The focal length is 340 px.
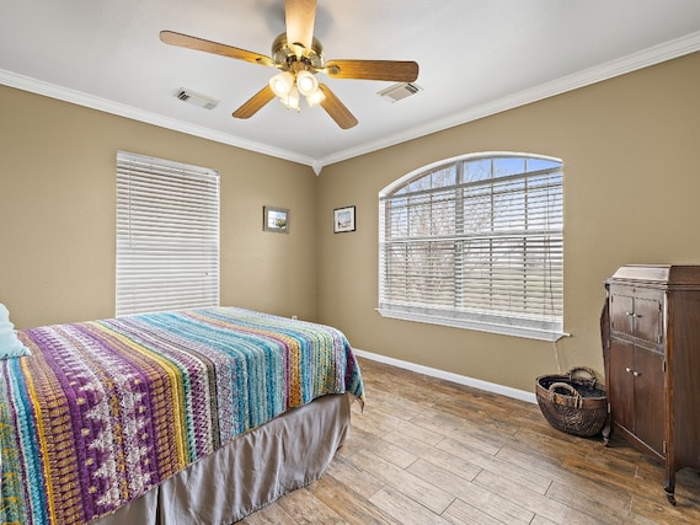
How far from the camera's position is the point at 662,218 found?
7.15 feet

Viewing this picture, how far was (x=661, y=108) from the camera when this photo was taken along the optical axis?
218cm

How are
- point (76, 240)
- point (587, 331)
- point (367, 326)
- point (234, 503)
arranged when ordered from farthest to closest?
point (367, 326)
point (76, 240)
point (587, 331)
point (234, 503)

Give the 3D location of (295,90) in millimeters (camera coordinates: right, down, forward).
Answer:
(-303, -978, 1922)

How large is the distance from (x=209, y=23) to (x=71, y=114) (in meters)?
1.74

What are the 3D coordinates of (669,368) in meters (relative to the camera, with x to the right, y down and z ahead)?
(1.63, 0.54, 1.64)

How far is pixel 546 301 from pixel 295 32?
2632mm

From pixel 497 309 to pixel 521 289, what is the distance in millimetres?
283

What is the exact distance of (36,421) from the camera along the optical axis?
1.07m

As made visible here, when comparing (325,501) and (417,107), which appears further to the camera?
(417,107)

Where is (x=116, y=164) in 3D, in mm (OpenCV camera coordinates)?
(-2113, -892, 3135)

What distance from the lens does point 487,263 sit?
3093mm

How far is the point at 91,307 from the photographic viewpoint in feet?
9.93

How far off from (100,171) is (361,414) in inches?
121

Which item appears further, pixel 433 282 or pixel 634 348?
pixel 433 282

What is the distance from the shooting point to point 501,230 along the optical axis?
9.85 ft

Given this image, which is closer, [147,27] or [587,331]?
[147,27]

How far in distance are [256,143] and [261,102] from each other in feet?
6.17

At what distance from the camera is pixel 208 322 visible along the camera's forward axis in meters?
2.32

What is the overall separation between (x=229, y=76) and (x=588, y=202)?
2.91 meters

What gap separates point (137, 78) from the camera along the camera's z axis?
2.65m

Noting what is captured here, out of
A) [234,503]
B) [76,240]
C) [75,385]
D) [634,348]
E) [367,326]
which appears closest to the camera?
[75,385]

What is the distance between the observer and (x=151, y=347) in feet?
5.67
